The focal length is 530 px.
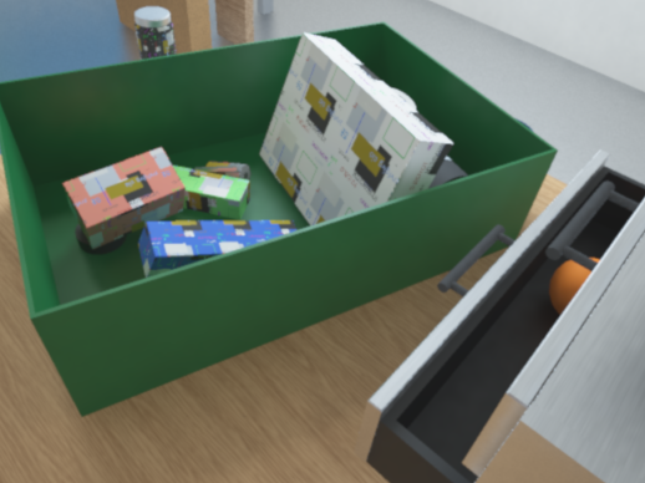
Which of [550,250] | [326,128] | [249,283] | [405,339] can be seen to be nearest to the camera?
[550,250]

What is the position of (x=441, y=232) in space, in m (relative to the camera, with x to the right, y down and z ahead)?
(0.146, -0.012, 0.647)

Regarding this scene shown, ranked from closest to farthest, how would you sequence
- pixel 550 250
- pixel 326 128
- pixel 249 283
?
pixel 550 250
pixel 249 283
pixel 326 128

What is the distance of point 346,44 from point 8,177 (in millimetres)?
562

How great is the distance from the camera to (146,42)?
36.23 inches

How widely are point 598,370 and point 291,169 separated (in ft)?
1.867

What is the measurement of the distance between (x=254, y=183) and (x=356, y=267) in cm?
28.6

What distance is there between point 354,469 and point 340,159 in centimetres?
36.4

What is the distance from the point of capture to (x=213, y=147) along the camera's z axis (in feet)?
2.886

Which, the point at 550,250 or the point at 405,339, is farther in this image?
the point at 405,339

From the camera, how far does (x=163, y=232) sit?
553 mm

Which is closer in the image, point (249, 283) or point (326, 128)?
point (249, 283)

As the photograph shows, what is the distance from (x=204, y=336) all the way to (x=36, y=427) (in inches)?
7.36

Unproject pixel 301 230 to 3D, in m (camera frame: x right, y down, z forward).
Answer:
(-0.020, -0.010, 0.518)

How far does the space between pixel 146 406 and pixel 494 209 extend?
18.64 inches

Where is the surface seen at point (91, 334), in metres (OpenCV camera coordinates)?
(-0.205, 0.082, 0.472)

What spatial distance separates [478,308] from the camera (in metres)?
0.447

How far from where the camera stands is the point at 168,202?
682 millimetres

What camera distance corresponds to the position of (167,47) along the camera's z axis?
937 mm

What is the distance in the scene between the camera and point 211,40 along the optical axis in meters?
2.739

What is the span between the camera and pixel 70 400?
559 millimetres

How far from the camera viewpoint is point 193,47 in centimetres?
268.6
